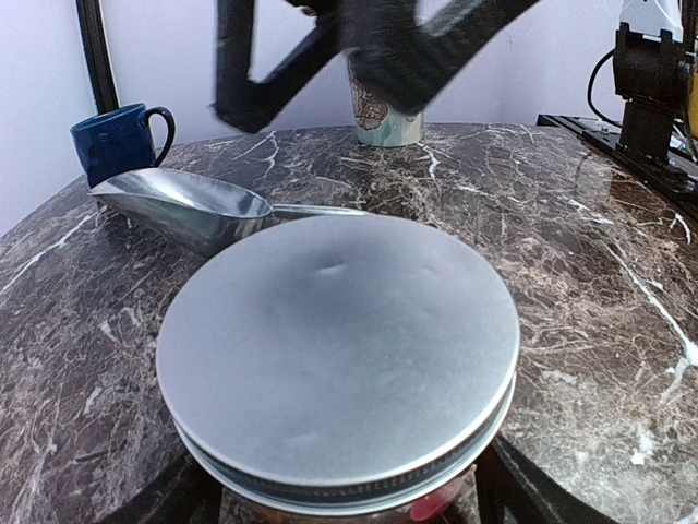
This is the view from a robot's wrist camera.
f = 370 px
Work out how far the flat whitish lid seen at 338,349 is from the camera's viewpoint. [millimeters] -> 69 mm
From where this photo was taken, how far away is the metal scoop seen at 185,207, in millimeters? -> 187 mm
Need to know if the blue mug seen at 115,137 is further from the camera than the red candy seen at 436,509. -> yes
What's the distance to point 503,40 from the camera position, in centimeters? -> 45.9 cm
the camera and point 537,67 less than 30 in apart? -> yes
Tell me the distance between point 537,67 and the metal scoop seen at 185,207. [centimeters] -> 55.8 cm
